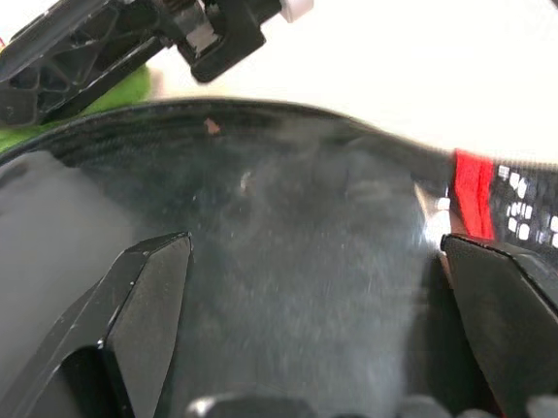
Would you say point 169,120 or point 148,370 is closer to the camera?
point 148,370

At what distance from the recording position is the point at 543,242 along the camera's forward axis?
102mm

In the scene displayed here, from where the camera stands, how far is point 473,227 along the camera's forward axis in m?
0.107

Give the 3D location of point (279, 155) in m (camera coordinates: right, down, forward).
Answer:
(0.000, -0.018, 0.130)

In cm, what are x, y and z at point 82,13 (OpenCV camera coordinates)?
(-5.3, -5.3, 10.4)

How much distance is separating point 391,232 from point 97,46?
0.102m

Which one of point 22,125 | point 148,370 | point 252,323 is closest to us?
point 148,370

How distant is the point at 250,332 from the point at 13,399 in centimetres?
5.1

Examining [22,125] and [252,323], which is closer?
[252,323]

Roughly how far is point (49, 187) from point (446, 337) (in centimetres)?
12.5

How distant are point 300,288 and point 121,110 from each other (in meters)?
0.085

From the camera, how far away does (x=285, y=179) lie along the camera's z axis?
12.4cm

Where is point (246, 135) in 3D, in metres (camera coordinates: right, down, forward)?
(-0.012, -0.026, 0.136)

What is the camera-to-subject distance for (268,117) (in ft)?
0.459

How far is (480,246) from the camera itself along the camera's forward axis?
3.27 inches

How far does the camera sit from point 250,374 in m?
0.088

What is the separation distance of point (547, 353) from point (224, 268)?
7.4 cm

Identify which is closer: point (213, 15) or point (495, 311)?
point (495, 311)

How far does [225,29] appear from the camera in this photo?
115 millimetres

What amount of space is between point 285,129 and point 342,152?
0.023 m

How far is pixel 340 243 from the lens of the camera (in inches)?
4.31

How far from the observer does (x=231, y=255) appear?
0.352ft

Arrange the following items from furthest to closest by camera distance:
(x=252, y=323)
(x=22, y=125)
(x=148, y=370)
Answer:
1. (x=22, y=125)
2. (x=252, y=323)
3. (x=148, y=370)
